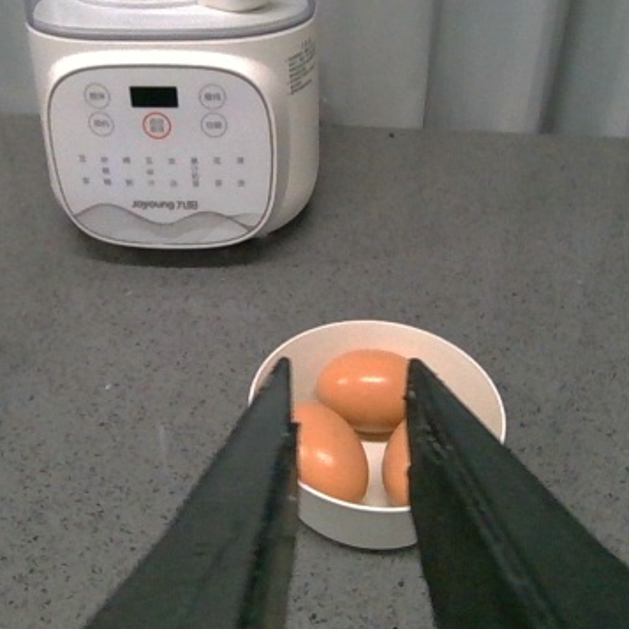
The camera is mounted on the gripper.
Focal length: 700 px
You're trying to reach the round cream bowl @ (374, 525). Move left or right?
right
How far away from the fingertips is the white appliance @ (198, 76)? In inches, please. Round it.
14 in
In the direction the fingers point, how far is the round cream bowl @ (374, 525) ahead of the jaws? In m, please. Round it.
0.11 m
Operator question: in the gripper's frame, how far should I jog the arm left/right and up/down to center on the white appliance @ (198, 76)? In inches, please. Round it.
2 in left; 3 in down
